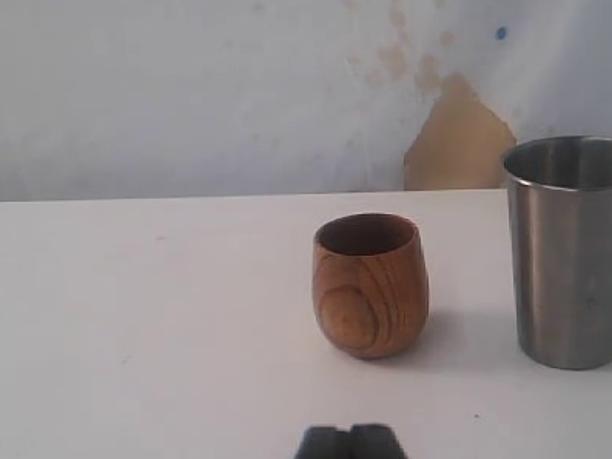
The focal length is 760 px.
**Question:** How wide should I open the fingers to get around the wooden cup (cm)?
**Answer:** Around 6.9cm.

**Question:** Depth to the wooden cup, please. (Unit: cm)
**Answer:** Around 42.9cm.

